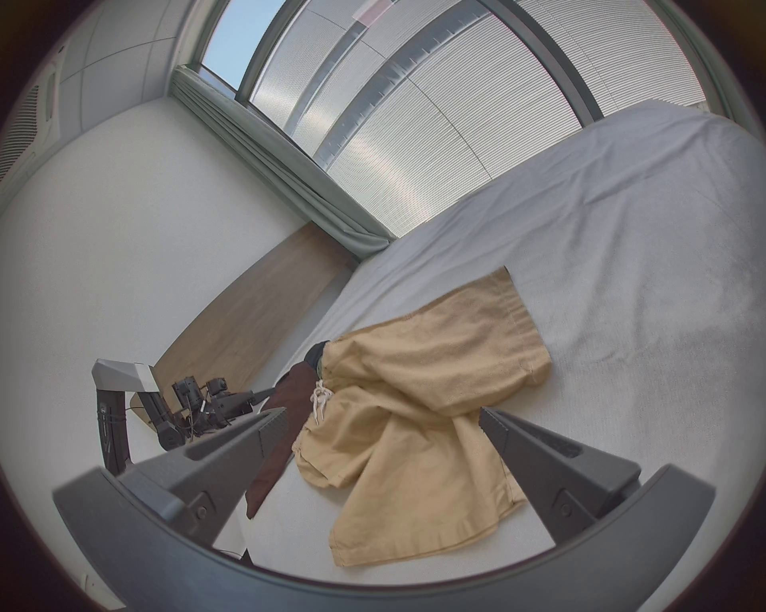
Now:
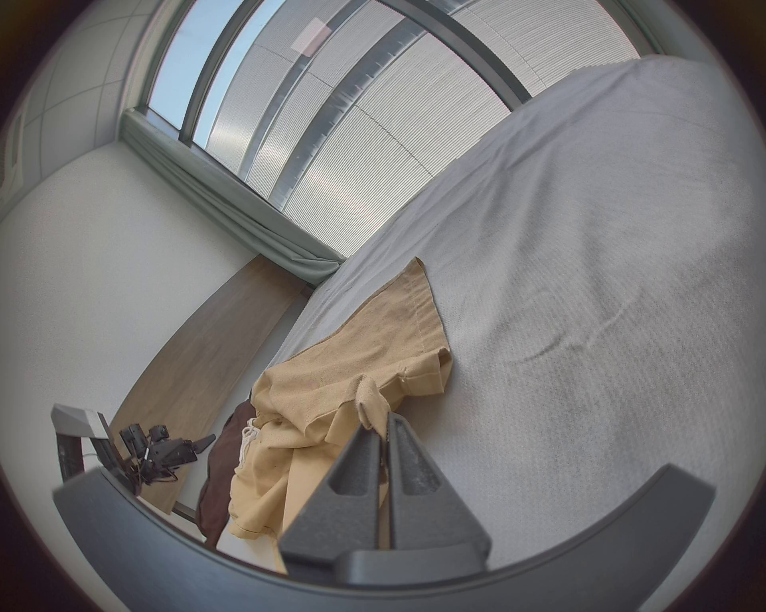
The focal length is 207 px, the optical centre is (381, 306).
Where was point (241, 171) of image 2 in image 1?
[299, 138]
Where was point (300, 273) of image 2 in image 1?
[349, 245]
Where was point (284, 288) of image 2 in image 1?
[332, 258]
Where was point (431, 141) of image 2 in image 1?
[499, 137]
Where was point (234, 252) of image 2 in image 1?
[286, 218]
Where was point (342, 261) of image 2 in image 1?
[393, 239]
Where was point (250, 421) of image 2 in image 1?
[320, 382]
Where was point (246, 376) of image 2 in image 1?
[290, 337]
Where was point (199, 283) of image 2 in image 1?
[250, 243]
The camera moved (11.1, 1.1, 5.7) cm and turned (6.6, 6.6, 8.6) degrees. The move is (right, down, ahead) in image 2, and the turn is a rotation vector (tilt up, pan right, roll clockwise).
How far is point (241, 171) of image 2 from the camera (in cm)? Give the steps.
Same point in image 1: (299, 138)
Lens distortion: too large to triangulate
Depth ≈ 106.7 cm
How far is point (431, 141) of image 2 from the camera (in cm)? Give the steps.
Same point in image 1: (499, 137)
Lens distortion: too large to triangulate
Depth ≈ 84.2 cm
